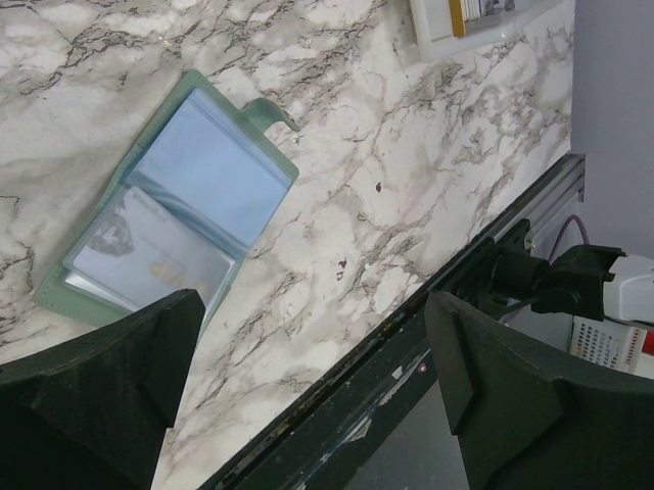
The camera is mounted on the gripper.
Is the card holder at (62, 296) leftward or rightward of the gripper?
Answer:
left
Along the gripper's axis, how far is the card holder at (62, 296) ahead of the jaws?
Answer:
3.3 cm
